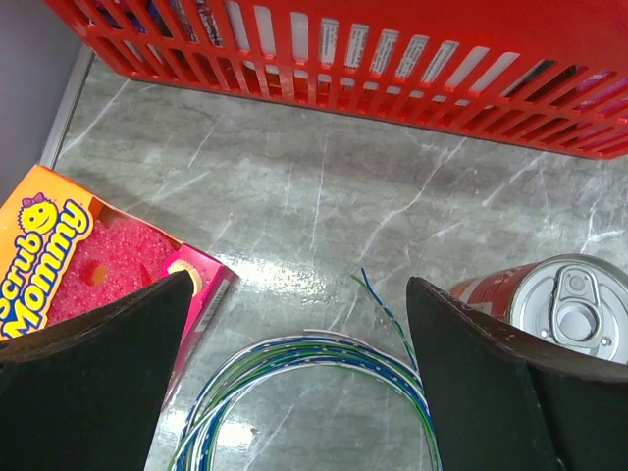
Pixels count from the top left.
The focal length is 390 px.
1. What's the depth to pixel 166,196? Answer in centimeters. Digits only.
27.3
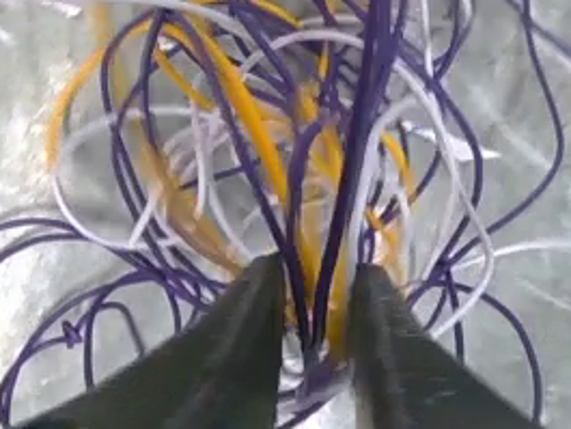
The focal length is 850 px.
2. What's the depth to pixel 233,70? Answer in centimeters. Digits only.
23.3
